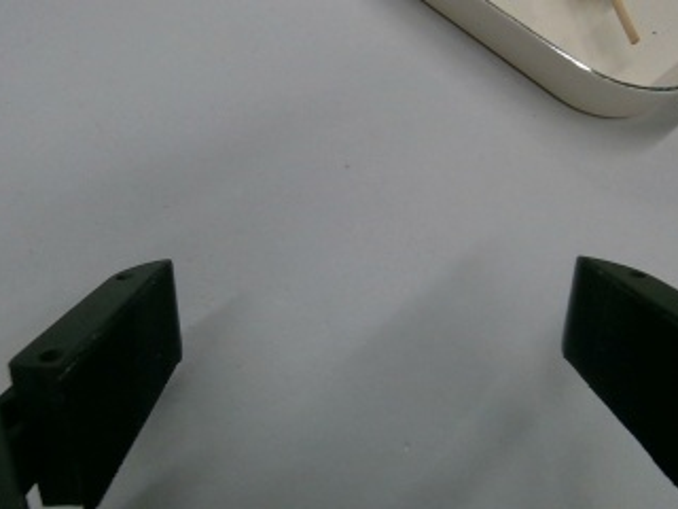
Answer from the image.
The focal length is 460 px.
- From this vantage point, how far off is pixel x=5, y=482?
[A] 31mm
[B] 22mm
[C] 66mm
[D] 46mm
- [D] 46mm
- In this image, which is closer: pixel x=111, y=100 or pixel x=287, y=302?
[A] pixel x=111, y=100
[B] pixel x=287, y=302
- [B] pixel x=287, y=302
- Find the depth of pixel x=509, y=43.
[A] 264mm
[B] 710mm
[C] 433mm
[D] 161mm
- [D] 161mm
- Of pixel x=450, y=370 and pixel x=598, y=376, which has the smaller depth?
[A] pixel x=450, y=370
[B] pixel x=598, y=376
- [B] pixel x=598, y=376
